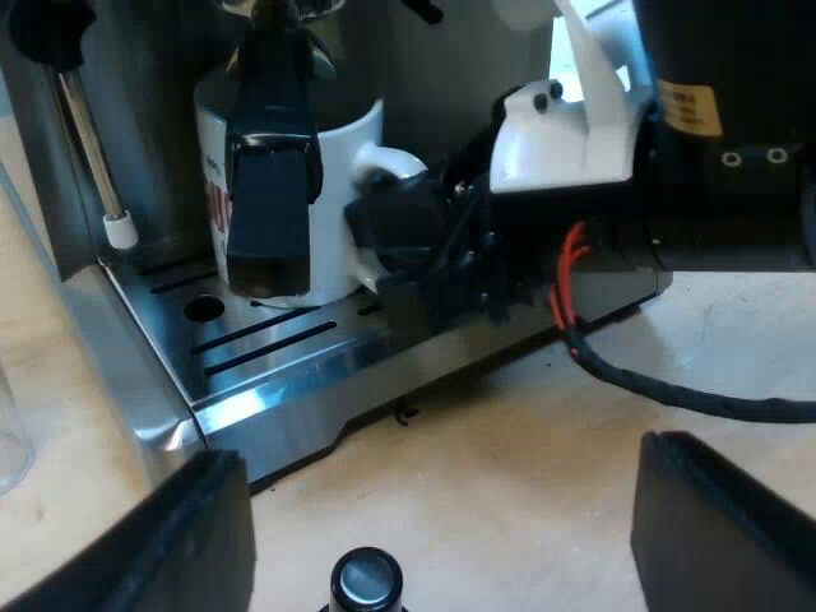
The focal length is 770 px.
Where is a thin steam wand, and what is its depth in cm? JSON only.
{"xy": [87, 140], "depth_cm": 32.5}
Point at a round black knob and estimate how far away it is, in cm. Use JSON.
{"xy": [367, 580], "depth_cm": 26.0}
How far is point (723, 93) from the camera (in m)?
0.208
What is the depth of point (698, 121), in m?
0.220
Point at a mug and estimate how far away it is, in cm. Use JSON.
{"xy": [342, 191], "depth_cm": 33.7}
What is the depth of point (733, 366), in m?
0.451
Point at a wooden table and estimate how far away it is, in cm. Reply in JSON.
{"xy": [536, 434], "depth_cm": 40.1}
